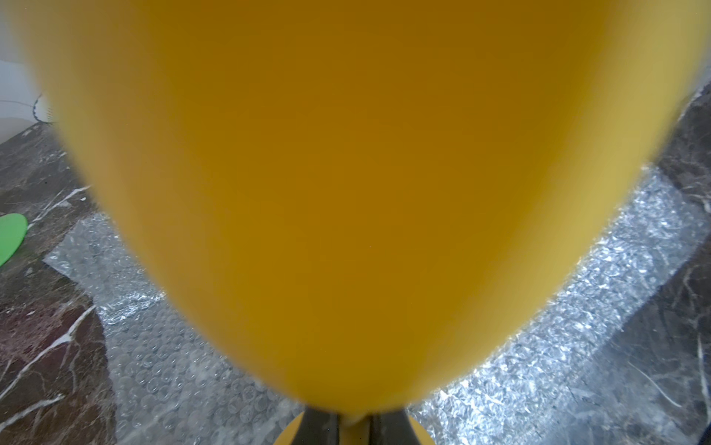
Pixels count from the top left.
Depth of point column 93, row 391 from the viewer? Roughly is fine.
20 cm
How far away does point column 289, row 407 sit from the point where this was shot? Roughly is fine.
17 cm
How far does the camera sit from point column 141, row 348? Roughly is fine.
20 cm
Tell me the distance from the viewpoint to point column 626, row 262. Roughly is fine.
18 cm
